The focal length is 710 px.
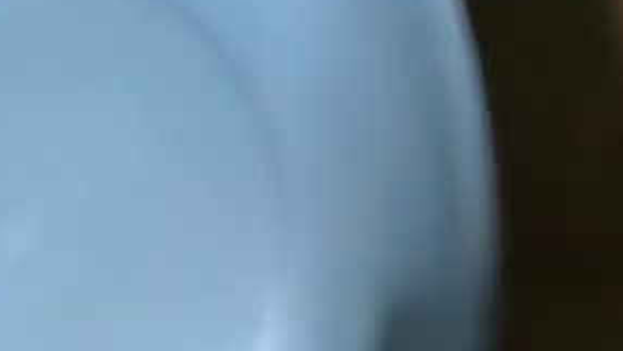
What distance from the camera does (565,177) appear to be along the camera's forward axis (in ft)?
0.38

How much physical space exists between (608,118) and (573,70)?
10 millimetres

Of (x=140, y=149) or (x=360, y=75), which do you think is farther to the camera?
(x=140, y=149)

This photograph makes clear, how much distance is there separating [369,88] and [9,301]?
0.278 ft

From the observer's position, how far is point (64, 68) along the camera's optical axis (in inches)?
5.78

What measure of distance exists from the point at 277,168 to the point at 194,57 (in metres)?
0.03

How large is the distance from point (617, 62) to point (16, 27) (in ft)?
0.38

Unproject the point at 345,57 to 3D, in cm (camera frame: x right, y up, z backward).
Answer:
(0.6, 1.9, -11.8)

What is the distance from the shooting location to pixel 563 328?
113 millimetres

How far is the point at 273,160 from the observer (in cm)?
12.8

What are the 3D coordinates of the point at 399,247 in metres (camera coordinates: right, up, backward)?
(0.014, -0.011, -0.111)

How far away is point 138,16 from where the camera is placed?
0.14 meters

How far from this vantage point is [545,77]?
4.68 inches

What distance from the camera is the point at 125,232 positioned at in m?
0.14

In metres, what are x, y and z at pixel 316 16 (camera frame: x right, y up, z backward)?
(0.001, 0.027, -0.121)

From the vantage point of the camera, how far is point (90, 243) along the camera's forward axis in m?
0.14

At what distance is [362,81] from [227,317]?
0.158 feet

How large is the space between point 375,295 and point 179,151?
0.156ft

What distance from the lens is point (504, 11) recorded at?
12.3cm
